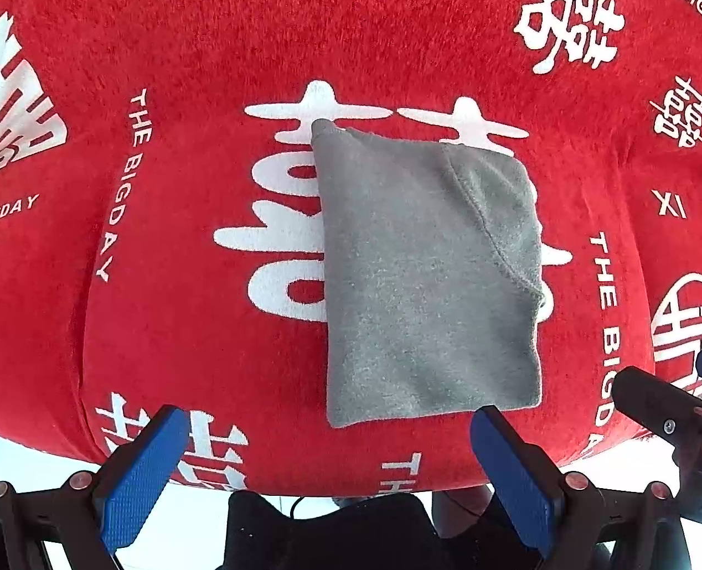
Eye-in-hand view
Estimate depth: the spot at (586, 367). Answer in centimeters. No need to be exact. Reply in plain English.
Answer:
The spot at (586, 367) has a depth from the camera of 33 centimeters.
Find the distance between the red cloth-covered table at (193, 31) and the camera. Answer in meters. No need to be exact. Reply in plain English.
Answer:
The red cloth-covered table at (193, 31) has a depth from the camera of 0.30 meters.
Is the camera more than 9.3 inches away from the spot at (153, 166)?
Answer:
Yes.
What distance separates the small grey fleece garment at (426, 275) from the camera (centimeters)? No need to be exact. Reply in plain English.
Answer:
The z-distance from the camera to the small grey fleece garment at (426, 275) is 29 centimeters.
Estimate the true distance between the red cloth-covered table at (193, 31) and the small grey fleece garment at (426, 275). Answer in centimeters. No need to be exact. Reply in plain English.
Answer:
The 3D distance between the red cloth-covered table at (193, 31) and the small grey fleece garment at (426, 275) comes to 40 centimeters.
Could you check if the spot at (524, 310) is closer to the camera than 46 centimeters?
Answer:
Yes.
